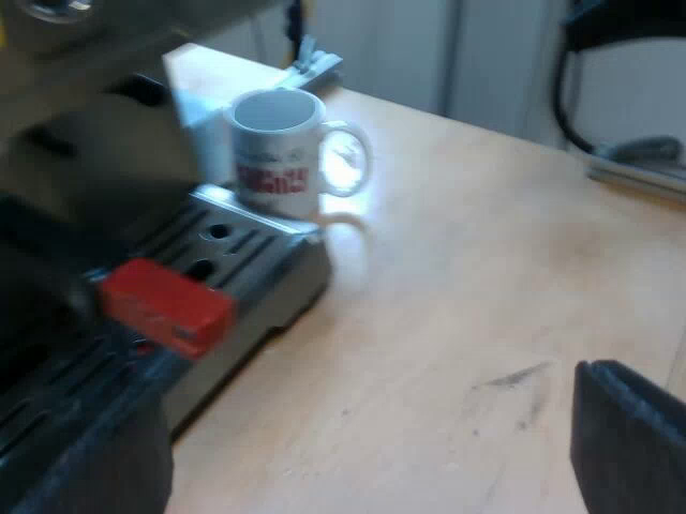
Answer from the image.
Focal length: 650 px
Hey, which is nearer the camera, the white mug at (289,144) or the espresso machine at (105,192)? espresso machine
